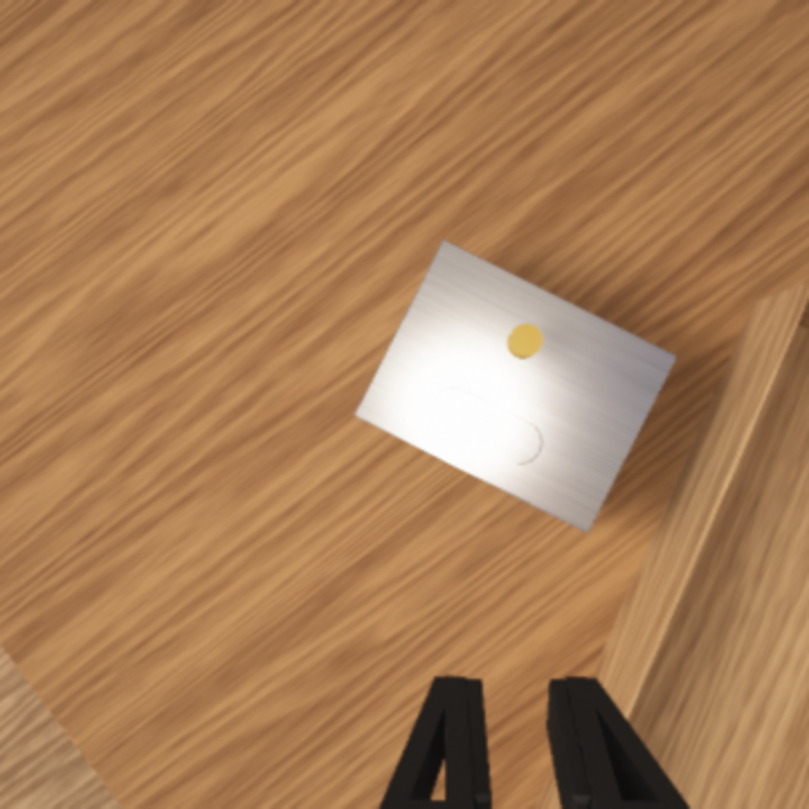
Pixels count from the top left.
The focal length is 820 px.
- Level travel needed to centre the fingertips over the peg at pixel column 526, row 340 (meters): 0.072 m
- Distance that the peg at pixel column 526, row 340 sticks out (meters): 0.014 m
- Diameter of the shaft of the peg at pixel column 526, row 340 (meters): 0.014 m
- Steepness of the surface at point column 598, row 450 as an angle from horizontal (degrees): 0 deg
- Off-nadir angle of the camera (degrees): 3 deg
